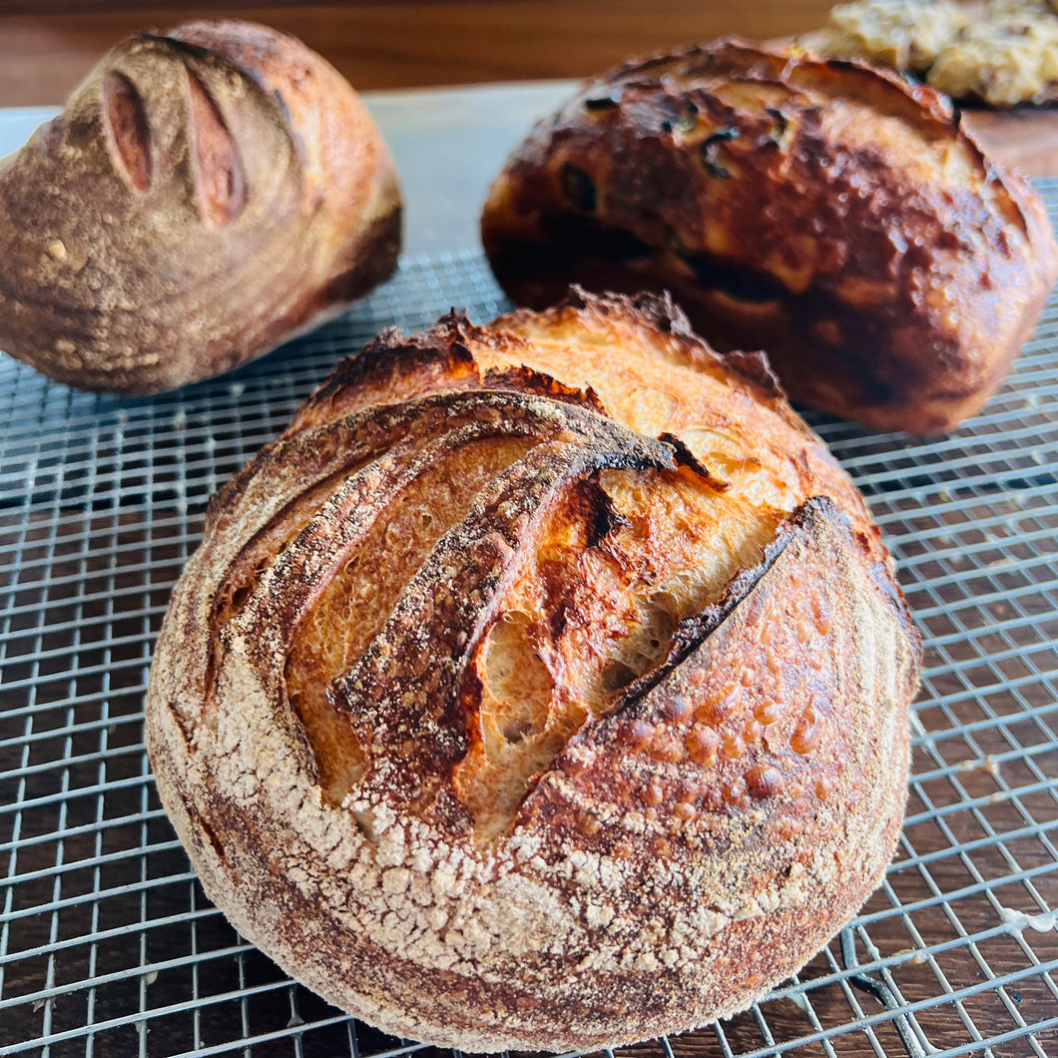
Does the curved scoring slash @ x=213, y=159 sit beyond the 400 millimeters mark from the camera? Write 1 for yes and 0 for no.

1

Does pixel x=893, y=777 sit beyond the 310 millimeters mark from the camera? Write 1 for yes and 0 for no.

1

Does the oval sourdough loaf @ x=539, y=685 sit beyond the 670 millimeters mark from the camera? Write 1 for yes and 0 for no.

0

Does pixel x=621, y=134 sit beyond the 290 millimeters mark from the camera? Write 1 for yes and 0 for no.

1

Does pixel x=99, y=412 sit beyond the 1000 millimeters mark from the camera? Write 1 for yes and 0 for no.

0

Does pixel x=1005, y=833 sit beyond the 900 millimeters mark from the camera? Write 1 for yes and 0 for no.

0

